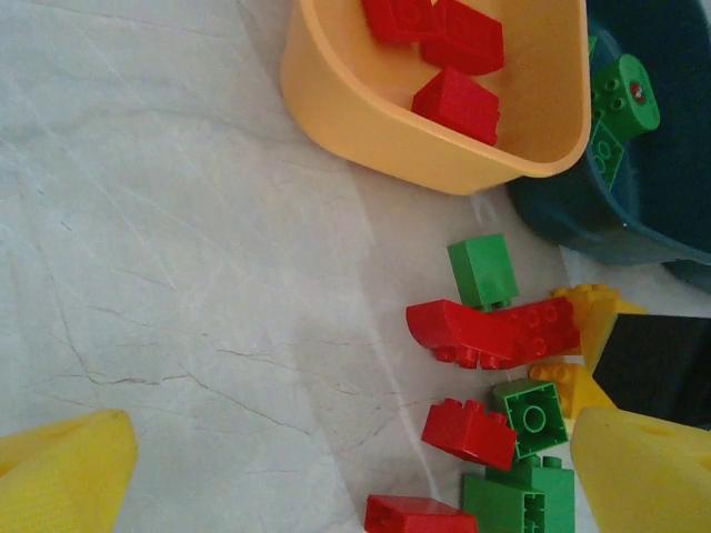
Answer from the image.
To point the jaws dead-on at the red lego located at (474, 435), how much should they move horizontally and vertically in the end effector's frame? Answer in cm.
right: 5.8cm; down: 8.5cm

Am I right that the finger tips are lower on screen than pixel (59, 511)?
no

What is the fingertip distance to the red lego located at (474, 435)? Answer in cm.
12.9cm

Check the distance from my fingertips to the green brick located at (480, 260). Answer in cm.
17.5cm

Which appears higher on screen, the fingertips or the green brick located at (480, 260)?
the green brick located at (480, 260)

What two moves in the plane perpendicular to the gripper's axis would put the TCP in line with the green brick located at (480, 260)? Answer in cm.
right: 7.4cm; down: 3.2cm

